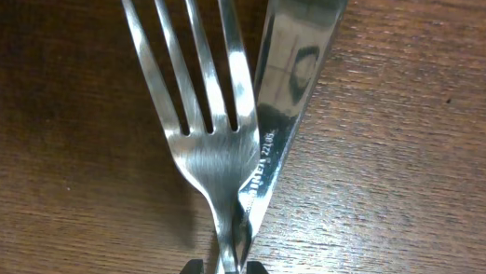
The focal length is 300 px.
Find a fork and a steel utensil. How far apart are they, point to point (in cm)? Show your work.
Fork: pixel (217, 156), depth ≈ 8.4 cm
Steel utensil: pixel (302, 19), depth ≈ 7.4 cm
Gap across the image ≈ 4.0 cm
Depth gap = 8.4 − 7.4 = 1.0 cm
Total distance = √(gap across the image² + depth gap²) = √(4.0² + 1.0²) = 4.1 cm
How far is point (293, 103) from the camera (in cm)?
8.2
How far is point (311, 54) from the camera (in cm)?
7.8
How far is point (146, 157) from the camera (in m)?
0.092
